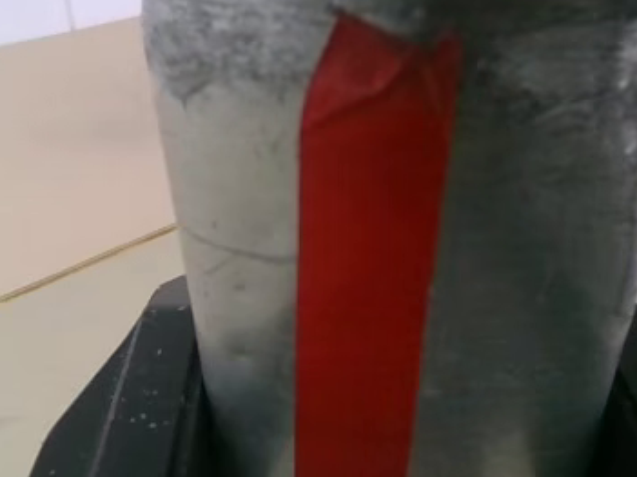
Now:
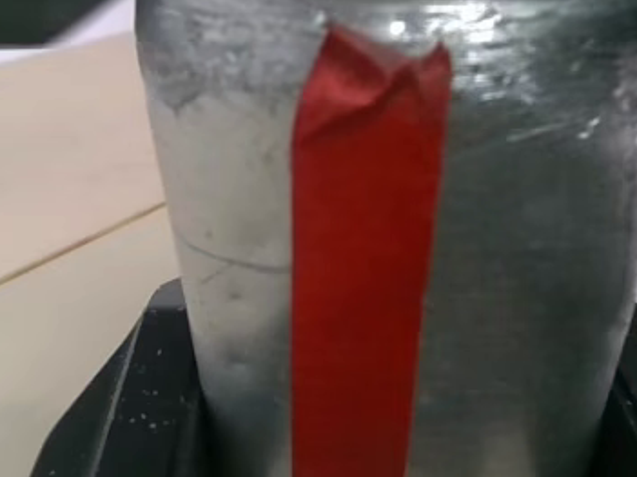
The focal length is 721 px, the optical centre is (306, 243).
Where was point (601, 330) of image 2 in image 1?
on the gripper
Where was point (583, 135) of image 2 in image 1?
moved
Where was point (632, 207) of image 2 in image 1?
on the gripper
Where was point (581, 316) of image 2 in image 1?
on the gripper
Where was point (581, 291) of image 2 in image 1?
on the gripper
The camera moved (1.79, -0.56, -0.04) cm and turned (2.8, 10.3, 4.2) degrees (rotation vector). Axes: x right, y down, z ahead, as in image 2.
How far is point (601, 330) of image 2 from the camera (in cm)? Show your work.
In image 1: it moves with the camera, so can't triangulate
Depth ≈ 5.9 cm
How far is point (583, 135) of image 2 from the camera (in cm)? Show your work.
In image 1: it moved, so can't triangulate
Depth ≈ 5.3 cm
